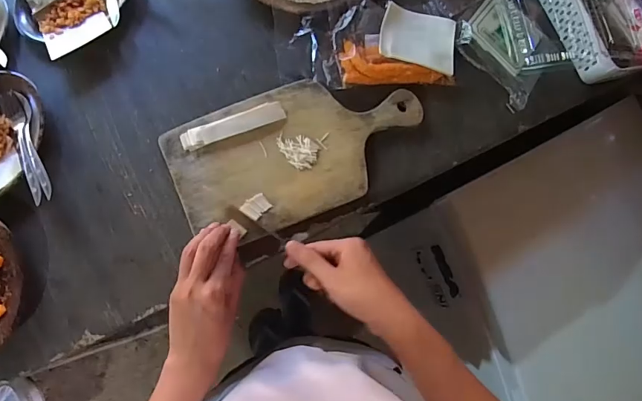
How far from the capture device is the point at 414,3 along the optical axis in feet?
2.03

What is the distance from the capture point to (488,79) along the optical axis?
606 mm

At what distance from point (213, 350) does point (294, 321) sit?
100.9 centimetres

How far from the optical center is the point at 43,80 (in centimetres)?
53.2

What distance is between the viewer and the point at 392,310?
1.396 ft

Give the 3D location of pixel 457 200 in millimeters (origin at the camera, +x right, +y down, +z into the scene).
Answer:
(204, -4, 660)

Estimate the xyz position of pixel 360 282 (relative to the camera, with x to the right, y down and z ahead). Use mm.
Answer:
(40, 78, 440)

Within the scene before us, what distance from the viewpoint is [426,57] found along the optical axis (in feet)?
1.90

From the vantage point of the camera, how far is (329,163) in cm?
53.9

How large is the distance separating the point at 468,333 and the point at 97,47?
755 millimetres

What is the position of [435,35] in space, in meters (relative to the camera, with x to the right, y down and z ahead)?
(0.165, -0.226, 0.588)

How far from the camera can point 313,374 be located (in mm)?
432

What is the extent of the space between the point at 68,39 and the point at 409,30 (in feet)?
1.50

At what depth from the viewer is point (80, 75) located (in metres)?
0.54

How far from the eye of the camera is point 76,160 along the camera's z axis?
51.5cm
